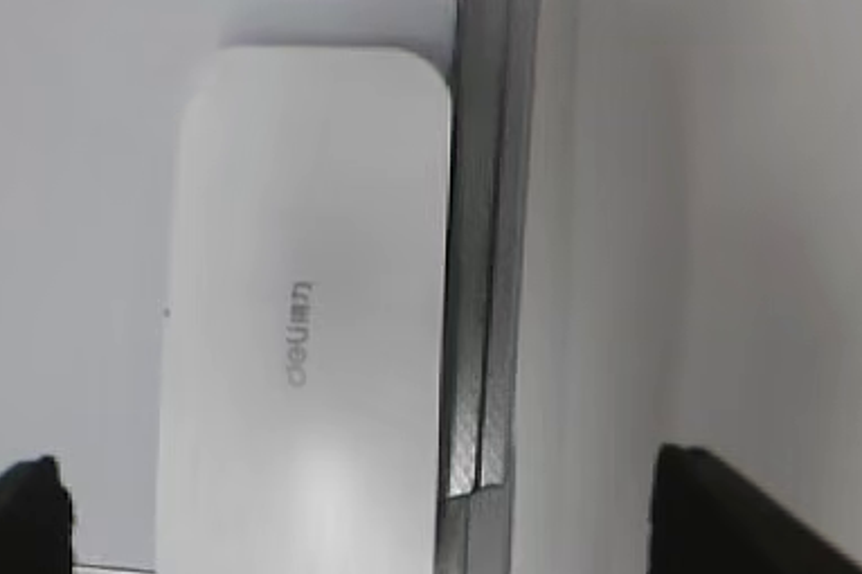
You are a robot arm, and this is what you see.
hand lateral shift for the eraser seen at (x=302, y=338) (centimeters; count right as positive) ... -1
the eraser seen at (x=302, y=338) forward offset from the fingertips along the tool axis (centimeters) ... 12
